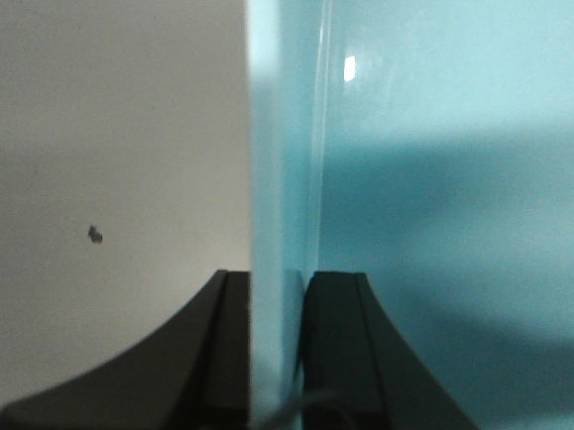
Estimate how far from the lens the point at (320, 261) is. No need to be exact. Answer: Its depth is about 18 centimetres.
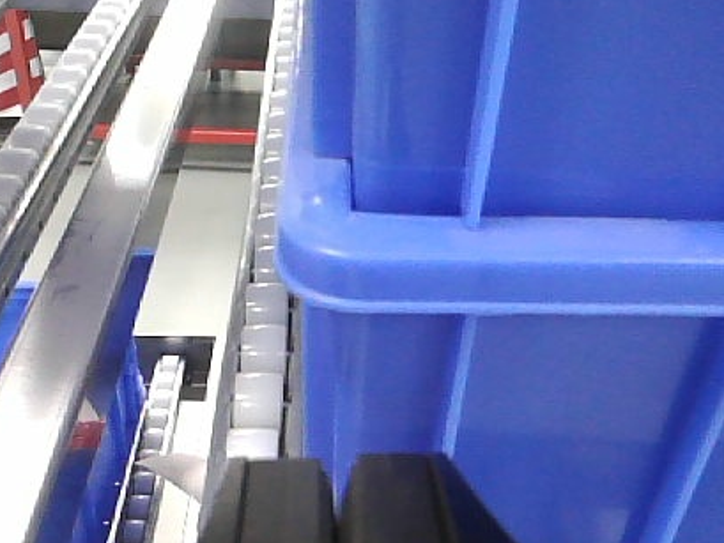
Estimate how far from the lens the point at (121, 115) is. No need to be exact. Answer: Its depth is about 61 centimetres.
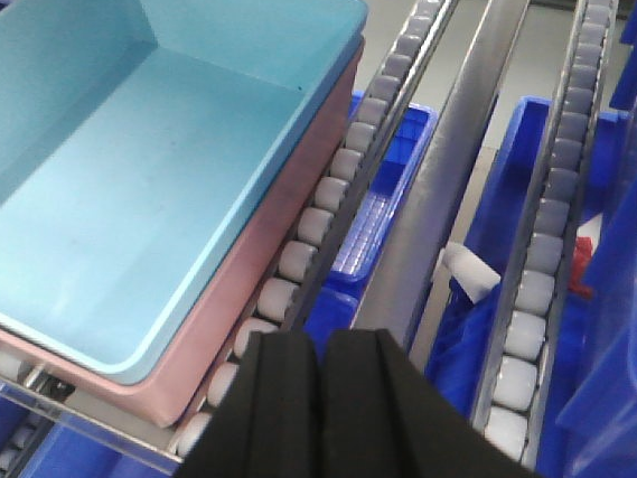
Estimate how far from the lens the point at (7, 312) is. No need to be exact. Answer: Its depth is about 38 centimetres.
